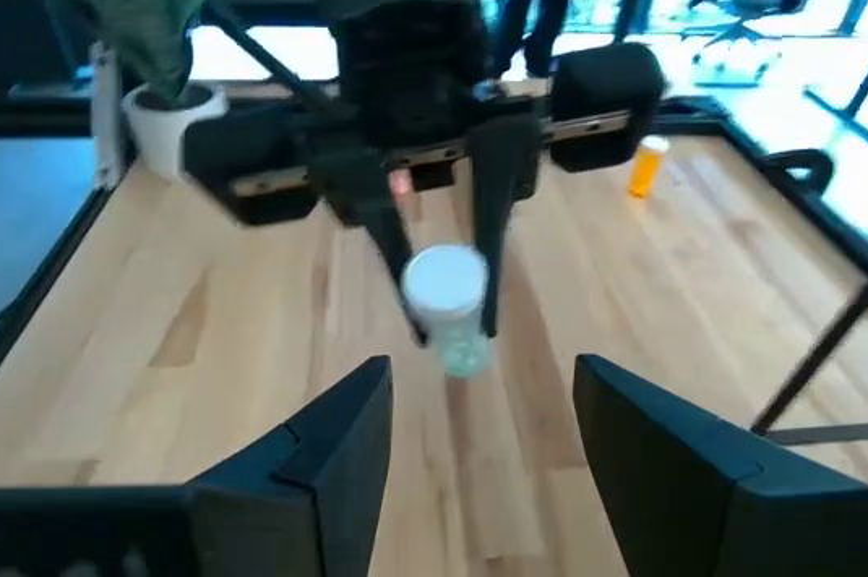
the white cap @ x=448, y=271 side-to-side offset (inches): 0.3 to the left
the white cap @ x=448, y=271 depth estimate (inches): 7.0
